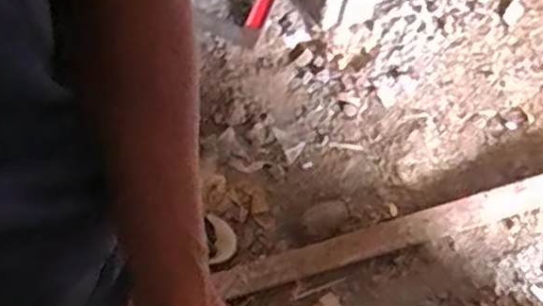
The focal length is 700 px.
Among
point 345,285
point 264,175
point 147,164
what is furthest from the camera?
point 264,175

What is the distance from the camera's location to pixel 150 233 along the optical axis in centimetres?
41.2

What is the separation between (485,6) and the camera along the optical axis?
163.0 cm

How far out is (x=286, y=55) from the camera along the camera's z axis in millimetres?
1551

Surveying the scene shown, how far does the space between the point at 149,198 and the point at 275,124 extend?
1.096 m

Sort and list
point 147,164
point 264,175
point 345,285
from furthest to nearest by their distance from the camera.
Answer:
point 264,175 > point 345,285 > point 147,164

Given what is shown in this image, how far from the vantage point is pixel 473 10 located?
63.81 inches

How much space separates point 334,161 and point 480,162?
0.989 ft

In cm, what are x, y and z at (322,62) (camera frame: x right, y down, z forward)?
(11.0, -19.2, 154.9)

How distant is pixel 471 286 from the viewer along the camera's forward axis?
4.531ft

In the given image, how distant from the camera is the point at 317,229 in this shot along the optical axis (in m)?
1.394

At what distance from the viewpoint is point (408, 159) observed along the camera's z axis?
4.870ft

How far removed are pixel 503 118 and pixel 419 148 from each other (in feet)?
0.676

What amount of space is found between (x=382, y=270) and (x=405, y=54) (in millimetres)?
484

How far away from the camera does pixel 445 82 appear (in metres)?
1.568

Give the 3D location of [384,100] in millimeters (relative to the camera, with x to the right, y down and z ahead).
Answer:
(240, -110, 1534)

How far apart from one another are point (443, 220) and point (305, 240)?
276 millimetres

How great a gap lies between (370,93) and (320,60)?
0.130 meters

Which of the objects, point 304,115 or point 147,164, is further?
point 304,115

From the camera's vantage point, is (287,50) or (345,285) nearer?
(345,285)

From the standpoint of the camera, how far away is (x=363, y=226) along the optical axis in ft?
4.571

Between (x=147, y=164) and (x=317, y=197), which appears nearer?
(x=147, y=164)

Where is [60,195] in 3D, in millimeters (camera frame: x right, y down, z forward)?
(-114, 23, 374)
